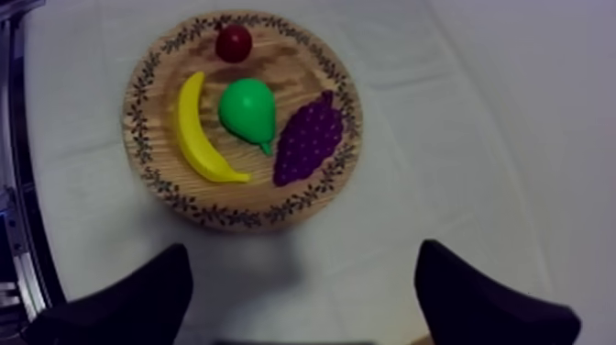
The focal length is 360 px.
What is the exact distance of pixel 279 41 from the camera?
46.6cm

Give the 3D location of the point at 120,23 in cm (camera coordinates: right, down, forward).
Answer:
(-26.9, -20.5, 39.9)

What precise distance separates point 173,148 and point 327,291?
0.808ft

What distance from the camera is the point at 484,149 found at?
0.54 m

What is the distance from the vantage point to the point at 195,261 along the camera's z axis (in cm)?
36.9

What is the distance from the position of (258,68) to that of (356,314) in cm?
33.8

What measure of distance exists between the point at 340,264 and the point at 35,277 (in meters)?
0.37

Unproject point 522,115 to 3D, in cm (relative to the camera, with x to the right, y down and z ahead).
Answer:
(34.3, -9.9, 52.4)

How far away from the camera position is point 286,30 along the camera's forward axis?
47.2 centimetres

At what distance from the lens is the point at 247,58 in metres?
0.45

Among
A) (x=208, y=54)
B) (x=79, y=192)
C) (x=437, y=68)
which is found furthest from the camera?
(x=437, y=68)

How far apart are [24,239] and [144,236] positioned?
0.15m

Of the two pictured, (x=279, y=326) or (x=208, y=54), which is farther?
(x=208, y=54)

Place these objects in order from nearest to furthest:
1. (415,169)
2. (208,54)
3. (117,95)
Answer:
1. (117,95)
2. (208,54)
3. (415,169)

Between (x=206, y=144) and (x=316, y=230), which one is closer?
(x=206, y=144)

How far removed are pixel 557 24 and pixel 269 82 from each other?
1.423 feet

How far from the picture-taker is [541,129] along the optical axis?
0.50 meters

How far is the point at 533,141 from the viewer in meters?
0.52

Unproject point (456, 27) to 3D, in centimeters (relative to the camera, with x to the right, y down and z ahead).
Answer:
(24.9, -26.4, 57.2)

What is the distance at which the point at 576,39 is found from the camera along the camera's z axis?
391 mm

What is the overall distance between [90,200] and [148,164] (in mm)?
83

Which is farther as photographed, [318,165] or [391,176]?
[391,176]

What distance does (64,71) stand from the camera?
36.0 centimetres
